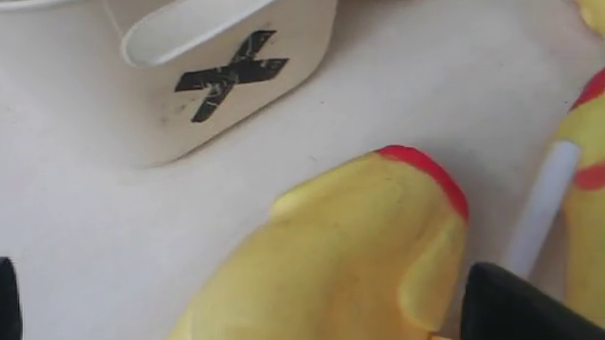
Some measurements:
Which side of the whole rubber chicken near (309, 328), left or right in the image, would need padding to protect it from a sideways knock against the white tube near (555, 175)?
right

If a printed copy of the photo were rotated by 180 degrees twice, where would the white tube near (555, 175) be, right or left?
right

